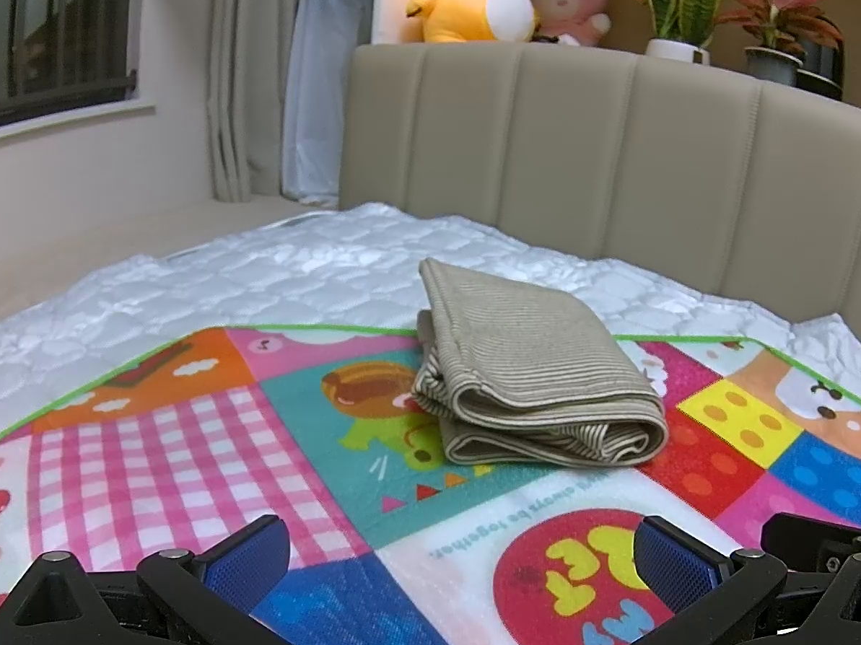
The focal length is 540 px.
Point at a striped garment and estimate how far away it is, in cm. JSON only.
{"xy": [520, 376], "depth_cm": 34.1}
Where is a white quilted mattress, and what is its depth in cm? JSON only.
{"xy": [320, 265], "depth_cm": 65.4}
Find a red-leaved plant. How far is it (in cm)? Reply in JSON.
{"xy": [789, 18], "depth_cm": 59.0}
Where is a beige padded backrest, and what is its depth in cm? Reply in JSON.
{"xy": [789, 200], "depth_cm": 59.3}
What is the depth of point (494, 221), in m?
0.833
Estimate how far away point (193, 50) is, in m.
1.216
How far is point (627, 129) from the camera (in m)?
0.676
